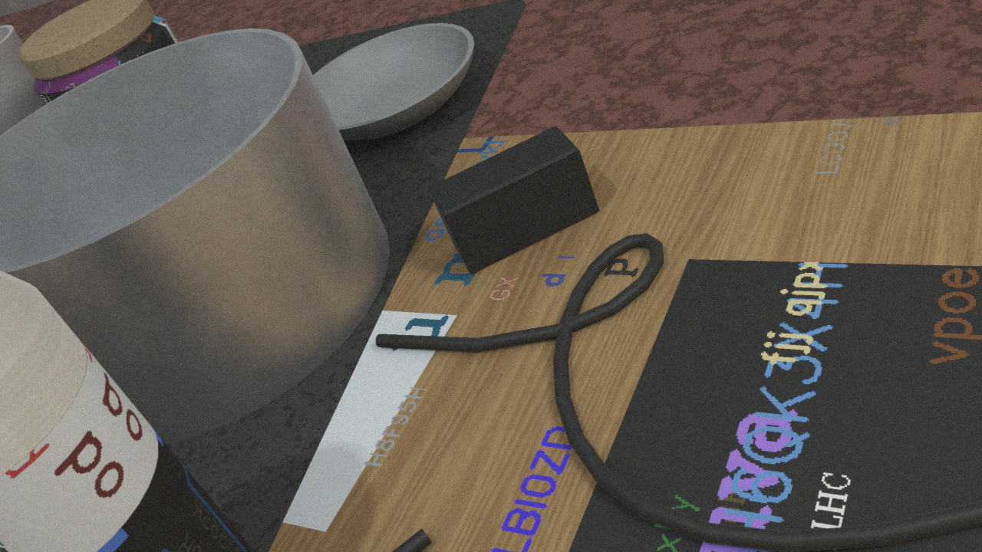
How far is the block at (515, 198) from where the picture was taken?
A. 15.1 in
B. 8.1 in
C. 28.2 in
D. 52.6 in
A. 15.1 in
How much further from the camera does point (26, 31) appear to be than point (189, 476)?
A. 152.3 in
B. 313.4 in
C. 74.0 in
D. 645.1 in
A. 152.3 in
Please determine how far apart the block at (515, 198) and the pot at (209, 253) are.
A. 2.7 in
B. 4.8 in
B. 4.8 in
